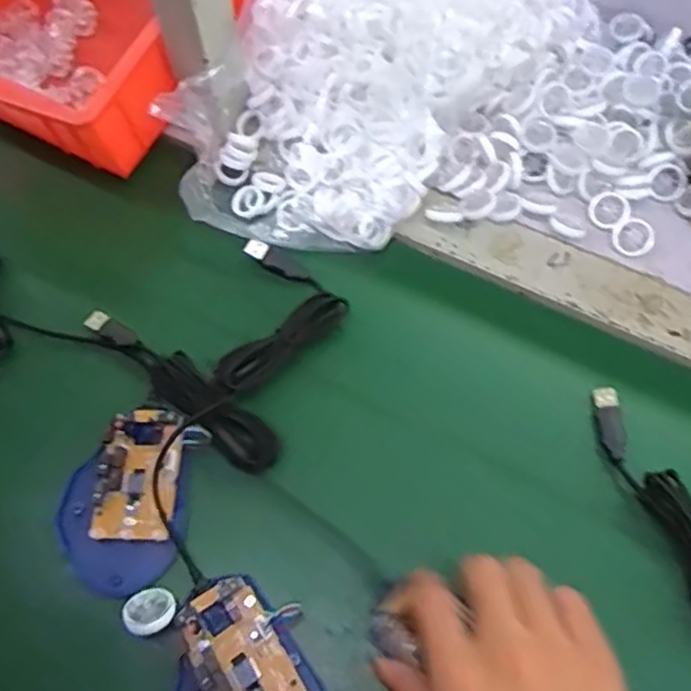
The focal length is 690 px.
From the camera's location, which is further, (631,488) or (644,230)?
(644,230)

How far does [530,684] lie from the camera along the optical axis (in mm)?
288

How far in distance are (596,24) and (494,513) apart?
388mm

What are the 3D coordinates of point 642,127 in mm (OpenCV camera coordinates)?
(229, -168, 528)

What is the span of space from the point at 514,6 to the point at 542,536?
0.37 meters

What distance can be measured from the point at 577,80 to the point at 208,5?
0.927ft

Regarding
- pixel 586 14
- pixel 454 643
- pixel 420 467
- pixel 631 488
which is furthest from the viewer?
pixel 586 14

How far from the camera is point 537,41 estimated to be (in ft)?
1.66

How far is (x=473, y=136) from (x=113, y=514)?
37.1cm

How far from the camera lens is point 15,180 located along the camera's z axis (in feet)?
1.82

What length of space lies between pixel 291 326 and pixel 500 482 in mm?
172

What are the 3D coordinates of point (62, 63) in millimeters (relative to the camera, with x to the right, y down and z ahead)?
(-231, -230, 559)

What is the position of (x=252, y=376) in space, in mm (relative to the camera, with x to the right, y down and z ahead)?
(-59, 20, 430)

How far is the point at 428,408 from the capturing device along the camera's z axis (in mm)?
477

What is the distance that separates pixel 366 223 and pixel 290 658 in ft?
0.94

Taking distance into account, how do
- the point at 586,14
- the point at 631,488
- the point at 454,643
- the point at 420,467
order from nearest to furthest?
the point at 454,643
the point at 631,488
the point at 420,467
the point at 586,14

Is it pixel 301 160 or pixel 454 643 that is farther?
pixel 301 160

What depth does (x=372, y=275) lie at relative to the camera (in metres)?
0.49

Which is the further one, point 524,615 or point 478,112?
point 478,112

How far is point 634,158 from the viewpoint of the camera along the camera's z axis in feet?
1.69

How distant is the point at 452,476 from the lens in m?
0.47

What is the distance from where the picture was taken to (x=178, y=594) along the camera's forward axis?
0.38 m

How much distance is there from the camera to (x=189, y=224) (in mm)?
502
